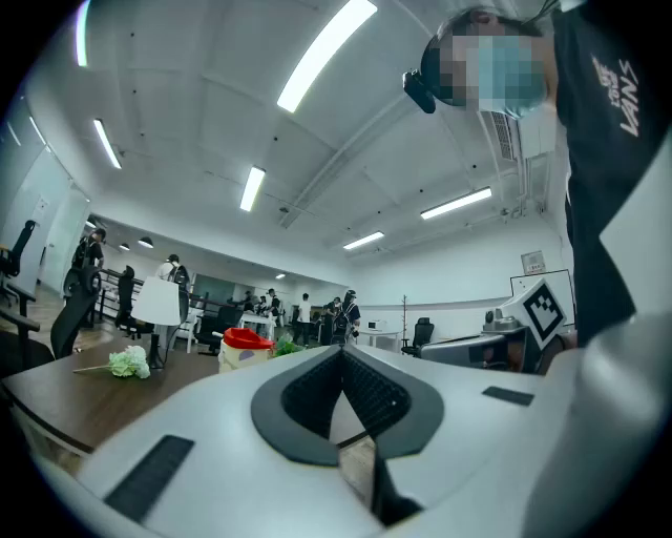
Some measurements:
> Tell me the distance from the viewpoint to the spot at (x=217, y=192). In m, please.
Maybe 3.19 m.
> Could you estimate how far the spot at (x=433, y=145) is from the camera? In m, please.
1.86 m or so.
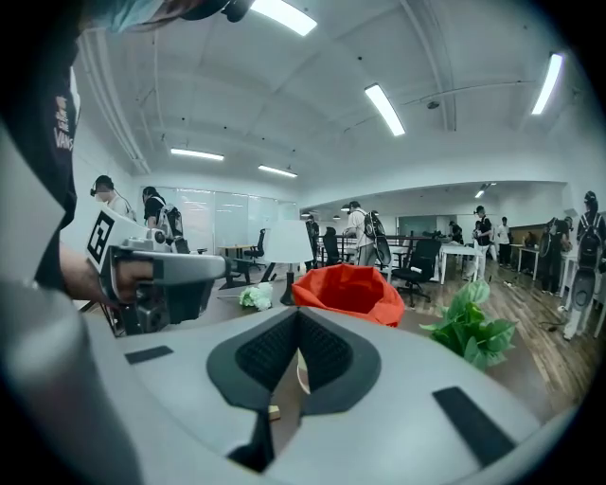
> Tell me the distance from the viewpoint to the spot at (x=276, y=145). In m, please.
Maybe 3.74 m.
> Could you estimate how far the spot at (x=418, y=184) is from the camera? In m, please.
2.67 m or so.
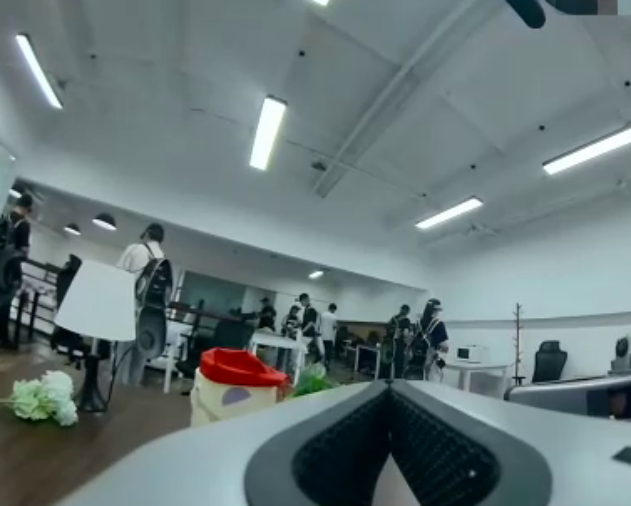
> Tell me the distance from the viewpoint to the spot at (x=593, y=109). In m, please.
Maybe 1.42 m.
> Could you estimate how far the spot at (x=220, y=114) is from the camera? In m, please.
3.46 m or so.
